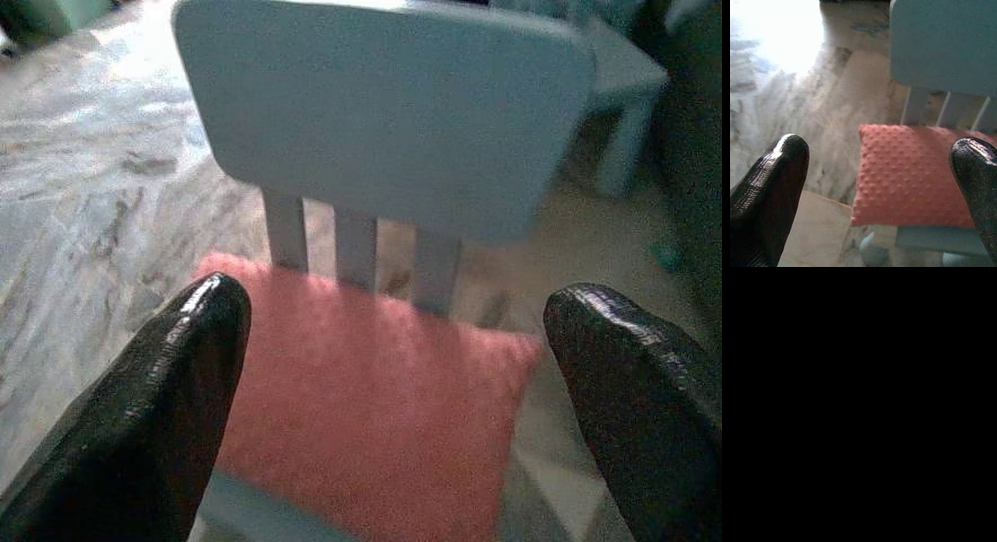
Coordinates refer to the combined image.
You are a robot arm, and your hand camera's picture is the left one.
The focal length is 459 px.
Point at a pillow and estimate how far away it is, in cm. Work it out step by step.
Pixel: (373, 418)
Edges: (313, 514), (377, 296)
Span in pixels = sqrt((377 - 313)^2 + (514 - 296)^2) = 227 px
Real span: about 22.0 cm
Depth = focal length * real span / span in pixels = 459 * 22.0 / 227 = 44.5 cm
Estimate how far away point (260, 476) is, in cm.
42.1
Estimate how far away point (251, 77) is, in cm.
41.9
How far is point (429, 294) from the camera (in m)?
0.499
